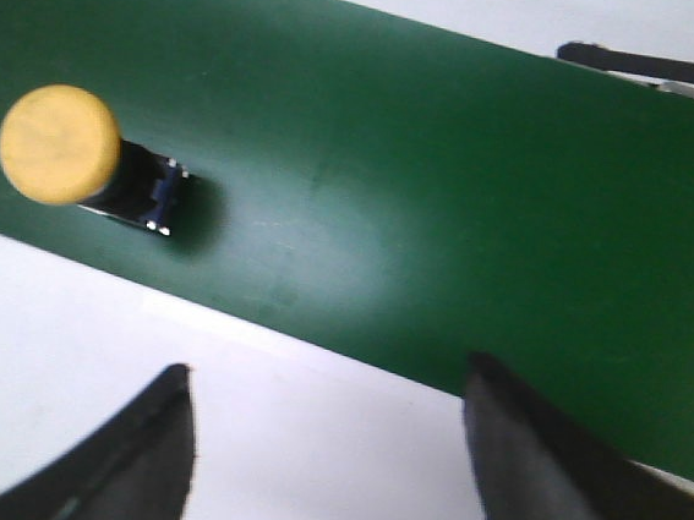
**Question:** Tell me whether point [185, 427] is closer to the camera than point [306, 388].
A. Yes B. No
**Answer:** A

**Question:** Tell me whether point [649, 338] is closer to the camera than point [283, 410].
A. No B. Yes
**Answer:** B

**Question:** What's the depth of point [170, 146] in this frame?
A. 10.3 in B. 17.0 in
**Answer:** A

**Question:** camera to point [154, 93] distance pls
A. 22.3 in B. 4.8 in C. 47.7 in D. 10.4 in
**Answer:** D

**Question:** Give me the depth of point [149, 234].
A. 10.1 in B. 1.5 in C. 5.3 in D. 2.8 in
**Answer:** A

